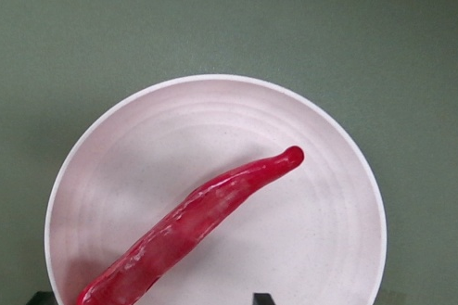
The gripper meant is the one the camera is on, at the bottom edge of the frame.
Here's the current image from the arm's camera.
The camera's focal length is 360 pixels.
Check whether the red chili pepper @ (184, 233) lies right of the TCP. yes
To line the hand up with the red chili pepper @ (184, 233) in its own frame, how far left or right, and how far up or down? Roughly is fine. right 1 cm and up 2 cm
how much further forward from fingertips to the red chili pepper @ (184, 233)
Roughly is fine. 4 cm
